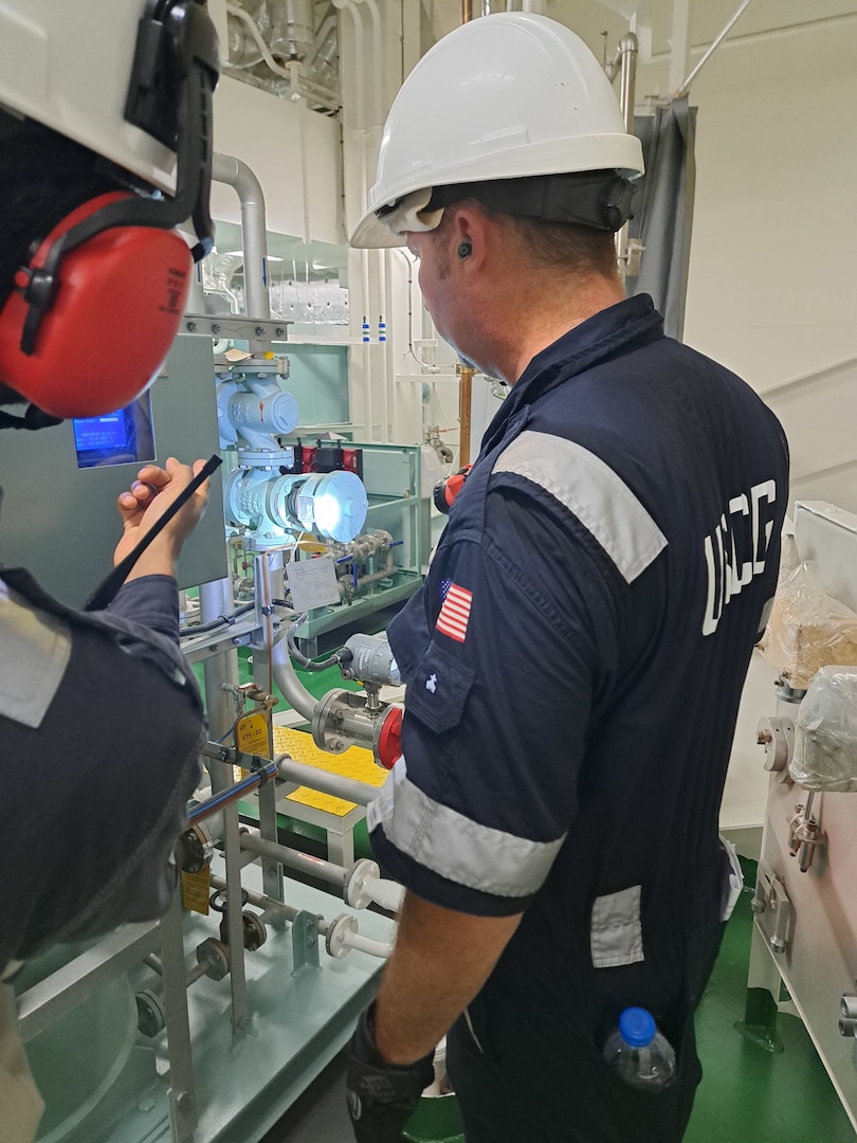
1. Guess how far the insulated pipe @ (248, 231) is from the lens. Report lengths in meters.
1.544m, roughly.
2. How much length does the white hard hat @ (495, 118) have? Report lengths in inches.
It's about 11.6in long.
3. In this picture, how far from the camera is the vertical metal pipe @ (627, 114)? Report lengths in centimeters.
171.2cm, roughly.
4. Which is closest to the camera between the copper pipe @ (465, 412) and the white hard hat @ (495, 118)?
The closer one is the white hard hat.
